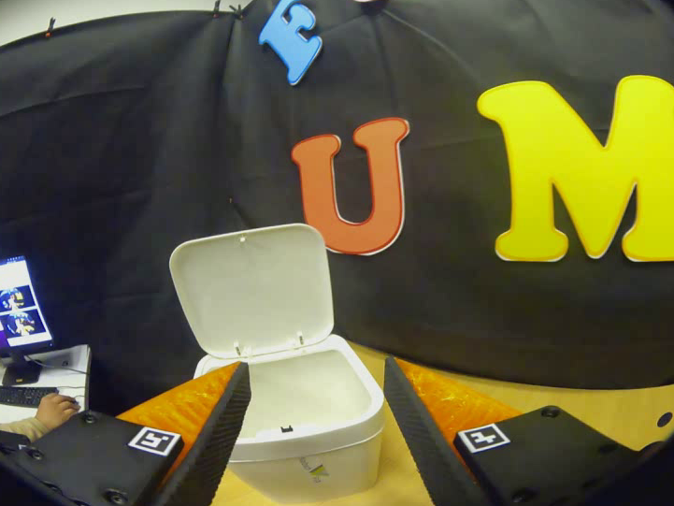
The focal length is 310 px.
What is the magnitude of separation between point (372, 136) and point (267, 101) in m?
0.403

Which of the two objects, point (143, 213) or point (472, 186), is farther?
point (143, 213)

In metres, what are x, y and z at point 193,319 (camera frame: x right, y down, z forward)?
(-0.187, 0.102, 0.351)

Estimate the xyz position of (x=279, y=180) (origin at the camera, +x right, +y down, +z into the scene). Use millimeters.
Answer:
(-153, -219, 761)

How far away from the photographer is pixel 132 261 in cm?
81.0

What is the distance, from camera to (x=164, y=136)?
2.558ft

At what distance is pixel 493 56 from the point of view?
0.331 meters

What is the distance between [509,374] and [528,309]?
193mm

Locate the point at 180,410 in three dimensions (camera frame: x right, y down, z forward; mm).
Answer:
(-61, 74, 93)

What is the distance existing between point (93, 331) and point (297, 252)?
983mm

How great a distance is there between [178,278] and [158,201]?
2.024 ft

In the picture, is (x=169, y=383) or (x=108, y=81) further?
(x=169, y=383)

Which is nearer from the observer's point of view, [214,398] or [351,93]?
[214,398]

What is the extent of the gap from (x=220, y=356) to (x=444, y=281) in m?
0.400

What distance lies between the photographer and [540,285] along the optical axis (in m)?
0.396

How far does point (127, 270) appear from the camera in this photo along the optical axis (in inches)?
32.28

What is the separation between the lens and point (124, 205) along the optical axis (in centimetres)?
78.0

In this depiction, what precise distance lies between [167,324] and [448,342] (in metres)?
0.865

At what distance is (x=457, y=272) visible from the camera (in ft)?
1.632

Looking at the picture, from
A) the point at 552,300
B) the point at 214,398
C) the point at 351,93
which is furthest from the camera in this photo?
the point at 351,93

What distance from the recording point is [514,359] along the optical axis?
1.518 feet

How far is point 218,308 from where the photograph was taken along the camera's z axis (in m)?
0.357

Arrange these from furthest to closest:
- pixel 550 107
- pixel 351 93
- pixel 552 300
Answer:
pixel 351 93, pixel 552 300, pixel 550 107
